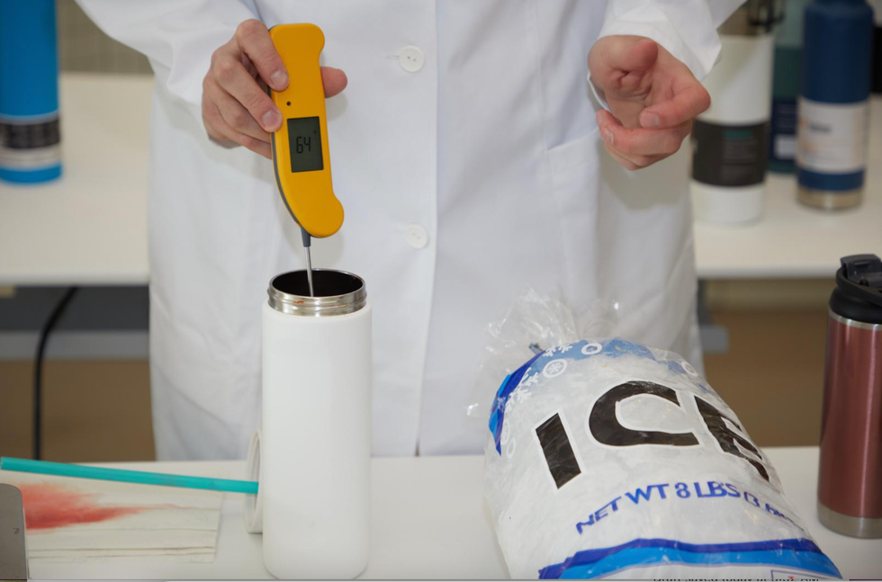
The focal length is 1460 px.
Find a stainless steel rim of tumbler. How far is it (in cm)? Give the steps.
Pixel: (319, 302)
Endpoints: (268, 301), (366, 296)
Size in pixels = sqrt((366 - 268)^2 + (301 - 296)^2) = 98 px
True size: about 6.7 cm
Distance from the camera = focal length * true size / size in pixels = 1460 * 6.7 / 98 = 99.8 cm
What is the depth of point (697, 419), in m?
1.001
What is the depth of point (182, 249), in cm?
141.8
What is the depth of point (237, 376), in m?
1.385
